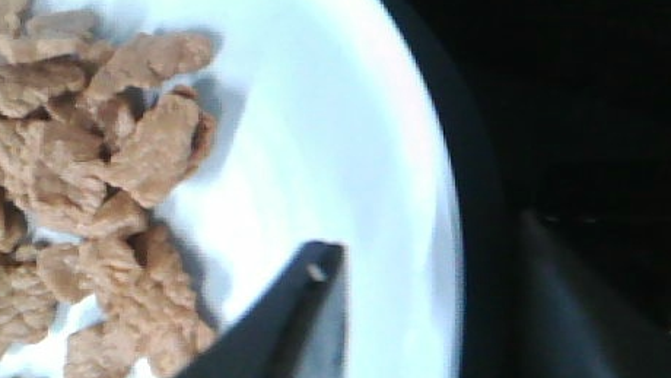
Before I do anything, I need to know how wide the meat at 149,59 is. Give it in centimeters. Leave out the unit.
1.3
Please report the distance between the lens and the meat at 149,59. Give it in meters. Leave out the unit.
0.165
